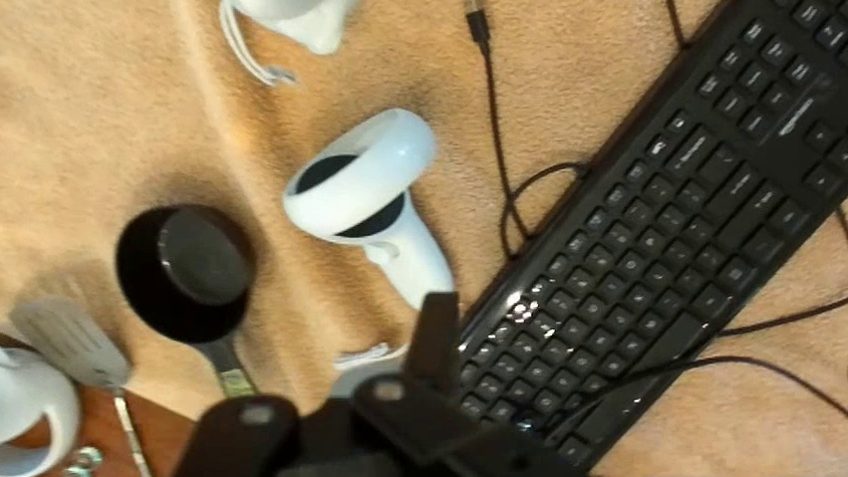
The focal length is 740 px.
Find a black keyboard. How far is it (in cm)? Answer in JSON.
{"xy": [841, 36], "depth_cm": 42.3}
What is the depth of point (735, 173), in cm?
44.7
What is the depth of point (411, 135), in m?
0.406
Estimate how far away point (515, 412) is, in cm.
49.7
